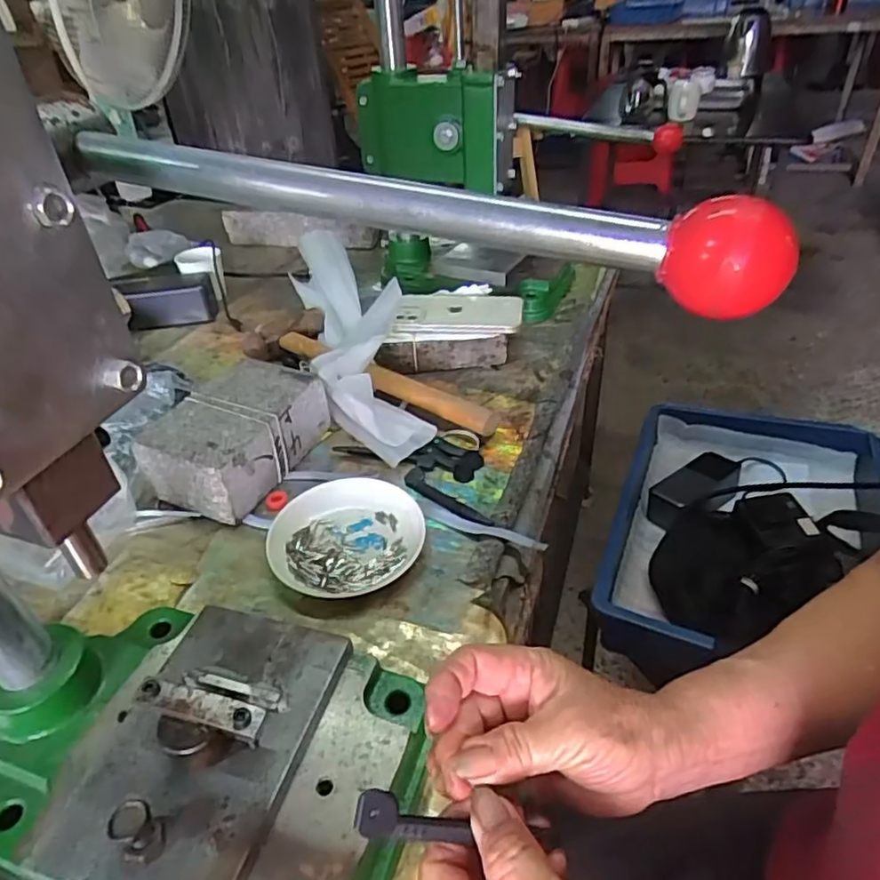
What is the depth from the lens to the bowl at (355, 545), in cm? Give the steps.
Edges: (266, 538), (425, 538)
Real size parallel to the image plane ~ 12.5 cm
Size in pixels = 425 - 266 = 159 px
Focal length ~ 620 px
Depth = focal length * real size / size in pixels = 620 * 12.5 / 159 = 48.7 cm
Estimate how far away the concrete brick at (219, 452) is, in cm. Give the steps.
Edges: (160, 500), (306, 373)
Real size parallel to the image plane ~ 17.5 cm
Size in pixels = sqrt((306 - 160)**2 + (500 - 373)**2) = 194 px
Depth = focal length * real size / size in pixels = 620 * 17.5 / 194 = 55.9 cm
